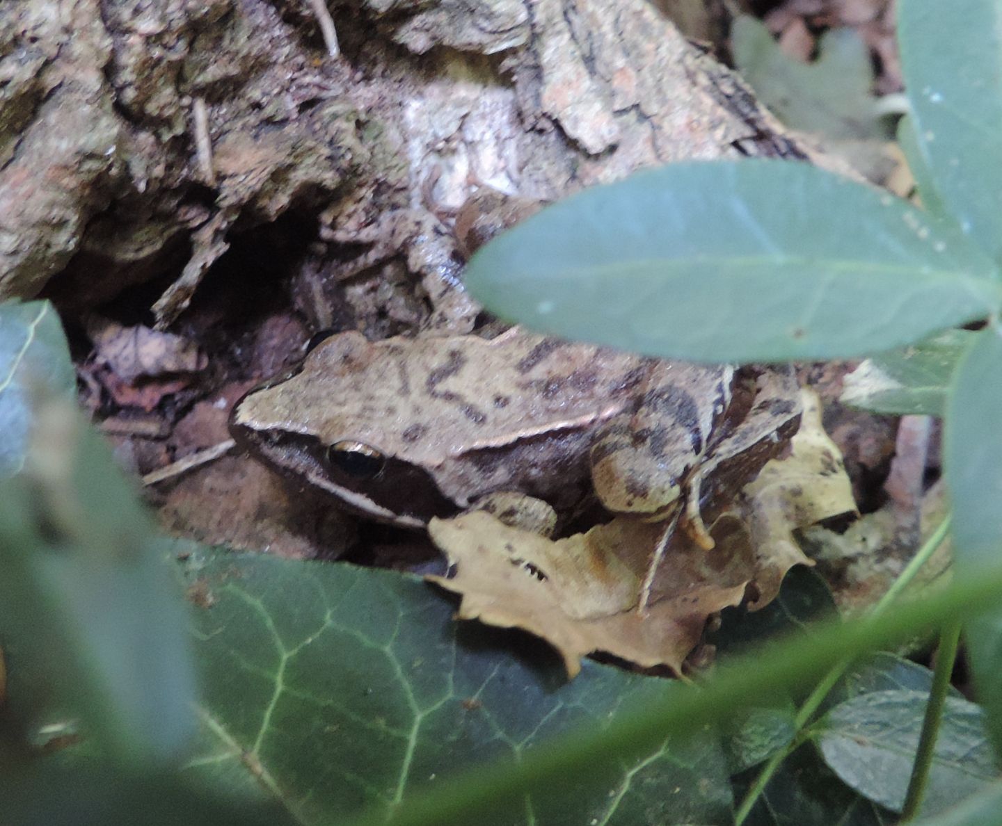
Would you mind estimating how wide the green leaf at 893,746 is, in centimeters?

1.1 cm

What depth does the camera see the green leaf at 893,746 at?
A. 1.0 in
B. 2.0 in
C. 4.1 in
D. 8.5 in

C

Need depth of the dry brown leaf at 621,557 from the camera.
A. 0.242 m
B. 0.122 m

B

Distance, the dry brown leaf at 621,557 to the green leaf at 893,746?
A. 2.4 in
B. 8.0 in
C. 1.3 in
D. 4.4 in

C

